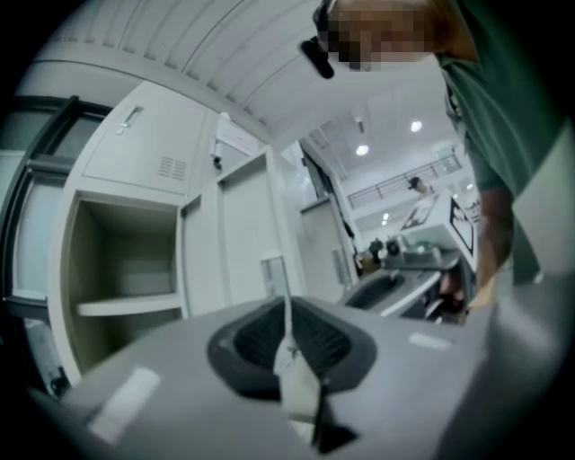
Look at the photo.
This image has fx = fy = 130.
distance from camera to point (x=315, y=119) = 1.301 m.
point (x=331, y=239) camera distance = 0.354 m.
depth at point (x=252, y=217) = 0.213 m.
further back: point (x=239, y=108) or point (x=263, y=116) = Point (x=263, y=116).
